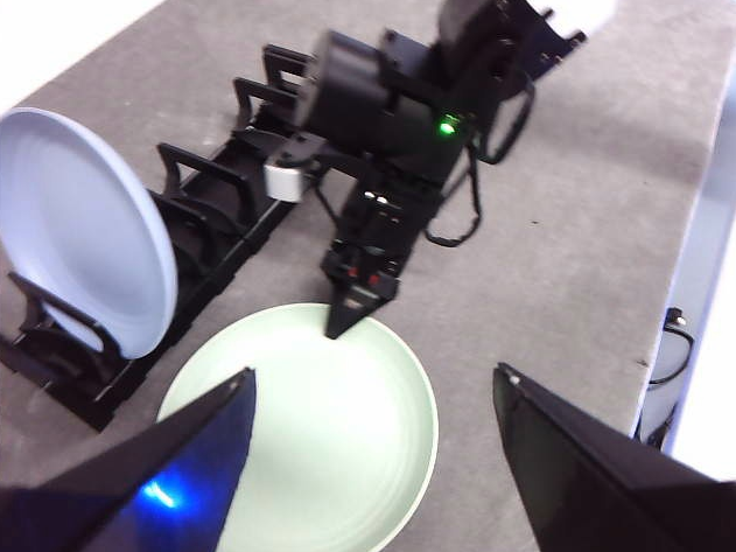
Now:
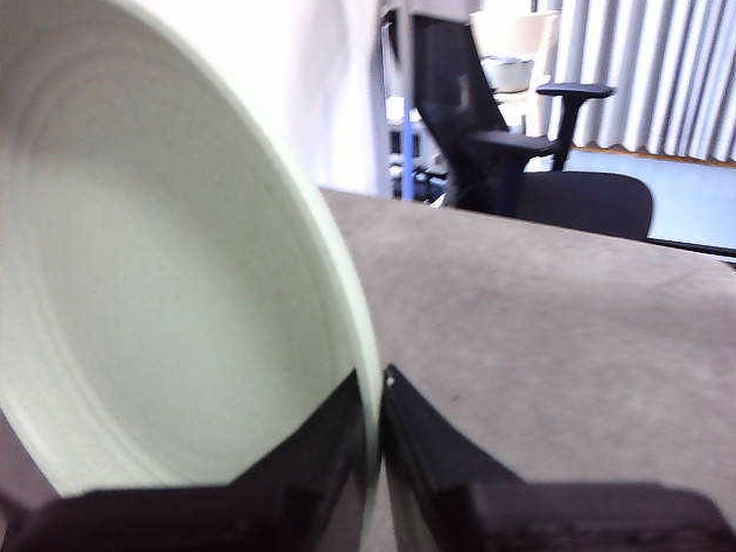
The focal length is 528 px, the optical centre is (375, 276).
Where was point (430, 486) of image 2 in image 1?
on the gripper
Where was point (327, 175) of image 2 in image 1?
out of view
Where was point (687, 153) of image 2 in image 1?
out of view
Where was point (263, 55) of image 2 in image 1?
out of view
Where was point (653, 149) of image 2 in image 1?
out of view
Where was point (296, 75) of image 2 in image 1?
out of view
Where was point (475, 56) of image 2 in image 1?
out of view
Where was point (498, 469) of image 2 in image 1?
on the gripper
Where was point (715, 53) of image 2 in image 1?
out of view
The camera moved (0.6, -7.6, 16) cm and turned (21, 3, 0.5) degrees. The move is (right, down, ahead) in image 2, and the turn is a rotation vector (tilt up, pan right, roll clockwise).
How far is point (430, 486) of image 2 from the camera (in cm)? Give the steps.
In image 1: it moves with the camera, so can't triangulate
Depth ~ 7.7 cm
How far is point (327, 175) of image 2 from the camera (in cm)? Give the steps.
In image 1: out of view, so can't triangulate
Depth ~ 124.4 cm
